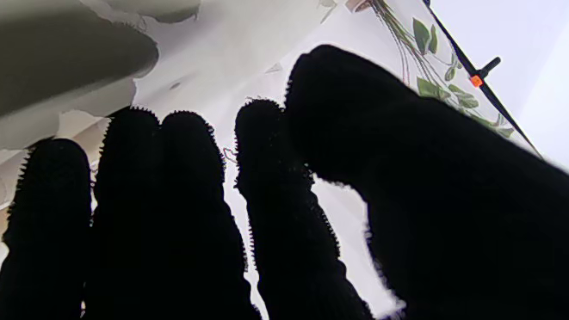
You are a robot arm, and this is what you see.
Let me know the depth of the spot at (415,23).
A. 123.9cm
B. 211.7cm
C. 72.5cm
A
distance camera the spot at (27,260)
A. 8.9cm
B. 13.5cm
A
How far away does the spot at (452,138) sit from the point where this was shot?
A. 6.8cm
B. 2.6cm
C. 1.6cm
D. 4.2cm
A
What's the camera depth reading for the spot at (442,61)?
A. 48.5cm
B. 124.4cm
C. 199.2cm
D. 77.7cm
B
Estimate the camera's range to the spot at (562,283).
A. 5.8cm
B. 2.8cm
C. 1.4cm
A
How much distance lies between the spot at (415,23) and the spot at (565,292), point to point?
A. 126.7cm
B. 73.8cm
A
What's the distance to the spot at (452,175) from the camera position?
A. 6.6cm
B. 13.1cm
A
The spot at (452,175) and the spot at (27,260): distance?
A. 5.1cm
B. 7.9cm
B
